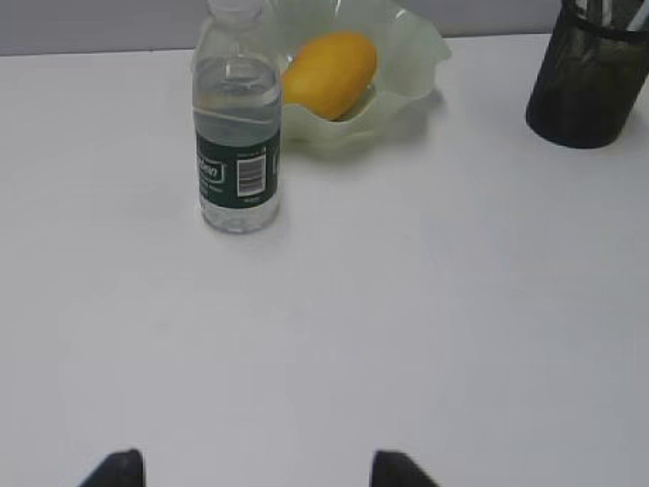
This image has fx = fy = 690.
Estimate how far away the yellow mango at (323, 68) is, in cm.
58.1
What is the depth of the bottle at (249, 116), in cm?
45.7
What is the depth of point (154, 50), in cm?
68.9
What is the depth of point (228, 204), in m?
0.489
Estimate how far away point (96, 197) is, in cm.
54.3
